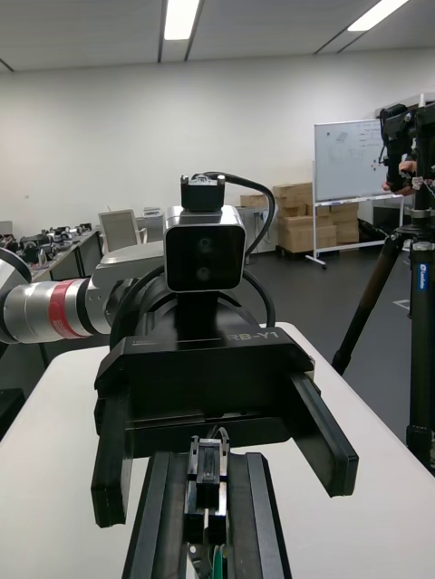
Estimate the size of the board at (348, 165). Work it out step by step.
Real span: about 86.1 cm
Edges: (344, 122), (351, 197)
Span in the image = sqrt((351 - 344)^2 + (197 - 122)^2) = 75 px
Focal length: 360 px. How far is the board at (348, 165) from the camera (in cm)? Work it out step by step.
Distance from the camera = focal length * real span / span in the image = 360 * 86.1 / 75 = 413.3 cm
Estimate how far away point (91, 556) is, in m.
0.453
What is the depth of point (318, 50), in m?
4.584
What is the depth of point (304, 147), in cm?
491.2
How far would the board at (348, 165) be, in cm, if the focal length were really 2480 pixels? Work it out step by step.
Distance from the camera = focal length * real span / span in the image = 2480 * 86.1 / 75 = 2847.0 cm
